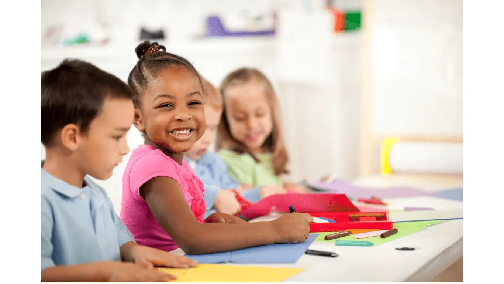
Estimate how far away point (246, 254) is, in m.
2.182
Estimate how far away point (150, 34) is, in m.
5.374
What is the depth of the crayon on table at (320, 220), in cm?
253.4
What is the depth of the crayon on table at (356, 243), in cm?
227.4
